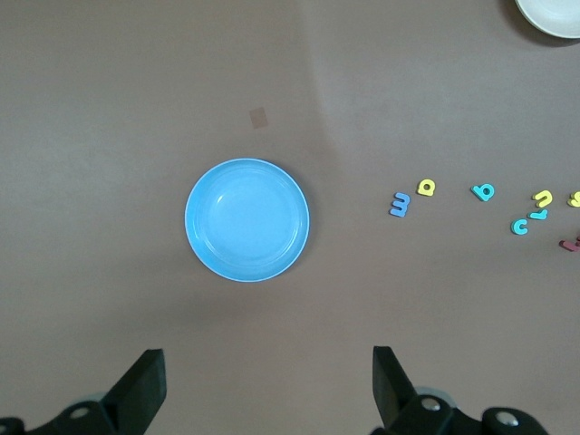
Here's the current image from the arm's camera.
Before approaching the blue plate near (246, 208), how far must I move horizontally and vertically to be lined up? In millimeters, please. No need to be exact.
left: 65 mm, up: 47 mm
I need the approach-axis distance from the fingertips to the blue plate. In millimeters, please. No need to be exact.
414 mm
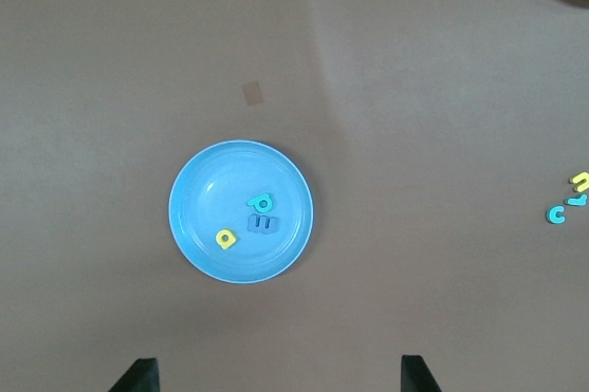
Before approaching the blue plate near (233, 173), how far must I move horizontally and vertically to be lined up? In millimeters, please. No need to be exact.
left: 94 mm, up: 76 mm
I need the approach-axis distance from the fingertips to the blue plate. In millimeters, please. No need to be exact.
414 mm
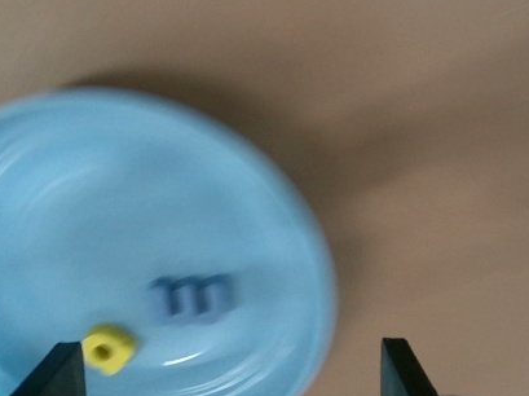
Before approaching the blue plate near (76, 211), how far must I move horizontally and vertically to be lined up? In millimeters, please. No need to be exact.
left: 77 mm, up: 33 mm
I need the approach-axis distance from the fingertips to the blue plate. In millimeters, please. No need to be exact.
68 mm
